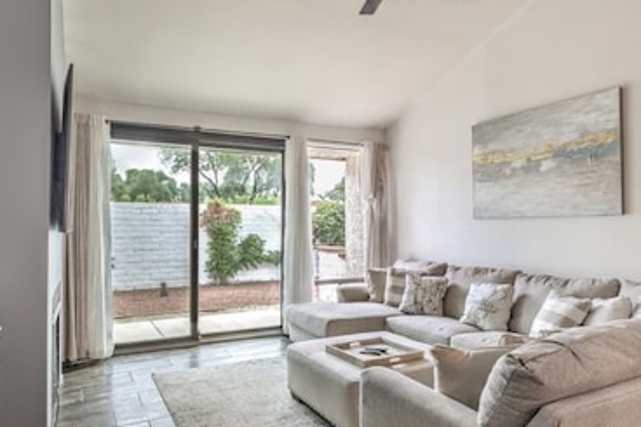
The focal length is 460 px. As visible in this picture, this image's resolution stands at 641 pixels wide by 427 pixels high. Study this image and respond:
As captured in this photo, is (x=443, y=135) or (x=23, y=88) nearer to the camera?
(x=23, y=88)

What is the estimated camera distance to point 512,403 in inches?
54.2

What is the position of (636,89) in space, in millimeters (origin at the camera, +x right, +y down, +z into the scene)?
(2218, -865, 3340)

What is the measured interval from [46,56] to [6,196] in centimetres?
70

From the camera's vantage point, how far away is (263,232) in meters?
5.33

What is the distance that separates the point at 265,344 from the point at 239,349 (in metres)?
0.31

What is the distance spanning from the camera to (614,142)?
3.43 meters

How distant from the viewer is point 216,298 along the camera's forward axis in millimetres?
5121

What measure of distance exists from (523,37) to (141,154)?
3764mm

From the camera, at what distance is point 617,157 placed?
3412 mm

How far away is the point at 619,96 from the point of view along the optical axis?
340cm

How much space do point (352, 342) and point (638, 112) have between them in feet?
8.45

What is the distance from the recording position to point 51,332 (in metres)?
2.52

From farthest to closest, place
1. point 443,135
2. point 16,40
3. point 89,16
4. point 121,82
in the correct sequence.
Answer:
point 443,135, point 121,82, point 89,16, point 16,40

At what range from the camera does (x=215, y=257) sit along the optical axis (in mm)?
5059

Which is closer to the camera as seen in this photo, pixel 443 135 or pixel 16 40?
pixel 16 40

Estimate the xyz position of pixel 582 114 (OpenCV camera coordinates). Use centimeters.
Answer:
(200, -76, 362)

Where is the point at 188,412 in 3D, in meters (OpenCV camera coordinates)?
(-0.89, 1.34, 3.06)

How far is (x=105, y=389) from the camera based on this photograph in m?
3.50

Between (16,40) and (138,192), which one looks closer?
(16,40)

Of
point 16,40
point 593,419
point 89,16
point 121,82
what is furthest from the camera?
point 121,82

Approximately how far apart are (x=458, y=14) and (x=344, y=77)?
1193mm

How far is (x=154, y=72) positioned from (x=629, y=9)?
3758 millimetres
